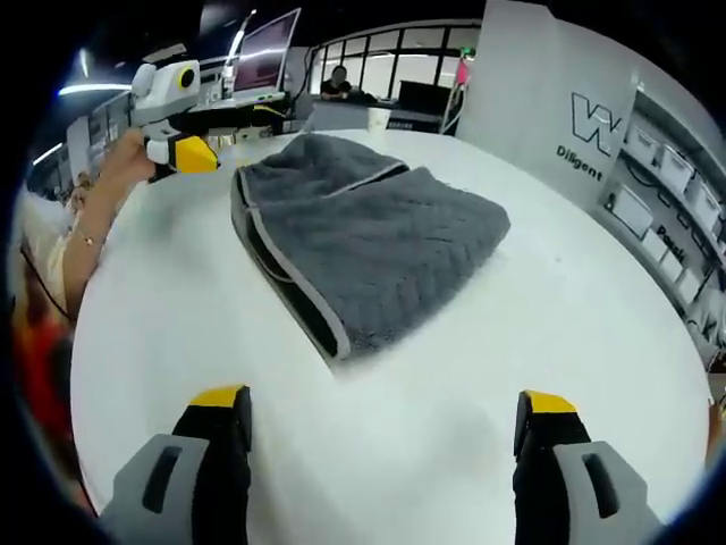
Operator: Compute the depth of pixel (244, 232) in camera coordinates. I need it in mm. No need to be exact.
Robot: about 212 mm
Operator: How distant is pixel (526, 348) from pixel (209, 176)? I need it in mm. No need to be exact.
Robot: about 525 mm
Operator: Find a round white table. Give the pixel, then the depth in mm.
Robot: (545, 341), 173 mm
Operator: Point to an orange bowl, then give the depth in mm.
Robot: not in this picture
